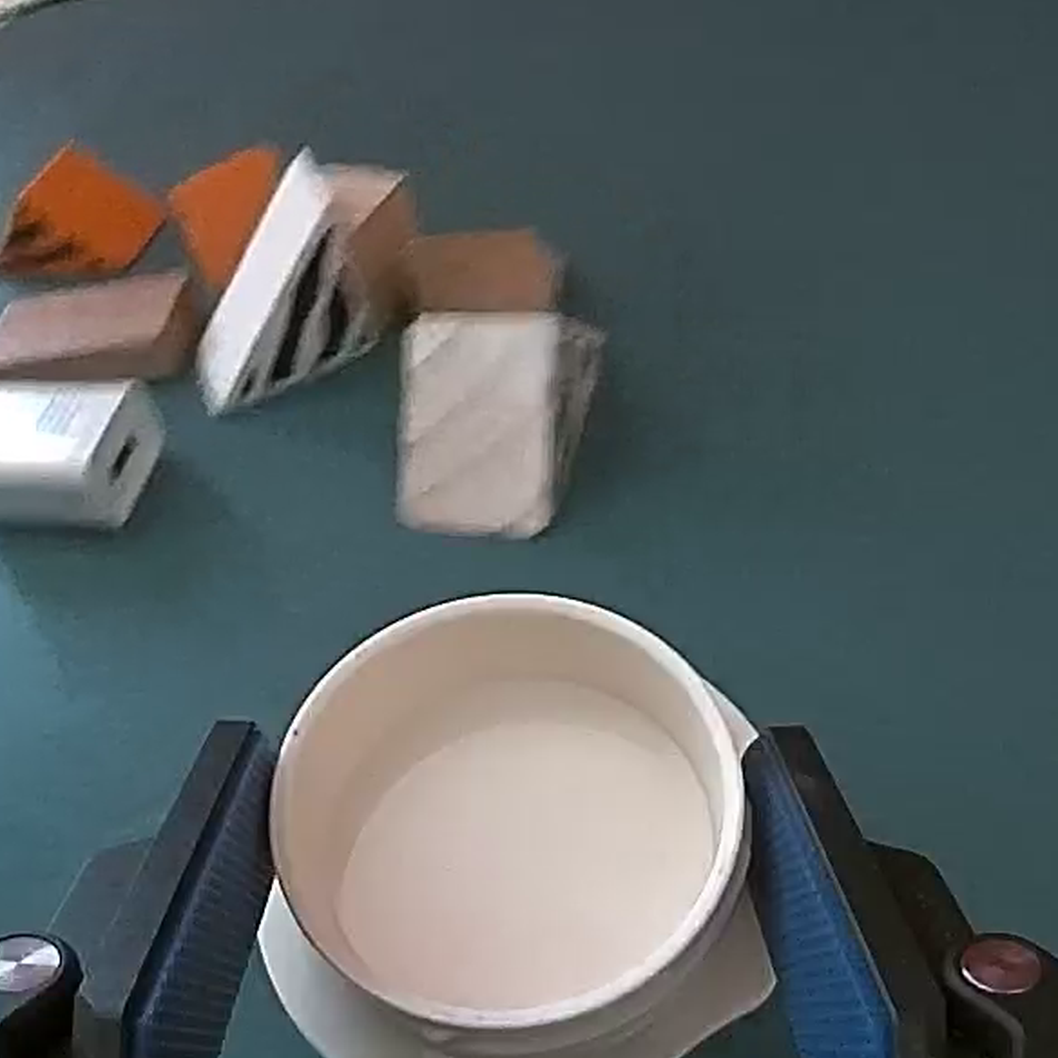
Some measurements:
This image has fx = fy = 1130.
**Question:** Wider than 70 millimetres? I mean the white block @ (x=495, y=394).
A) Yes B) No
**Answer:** B)

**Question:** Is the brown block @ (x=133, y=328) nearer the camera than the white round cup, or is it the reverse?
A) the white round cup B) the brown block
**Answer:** A)

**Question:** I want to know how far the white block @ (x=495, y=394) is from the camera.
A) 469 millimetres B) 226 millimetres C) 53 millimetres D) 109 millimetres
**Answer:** B)

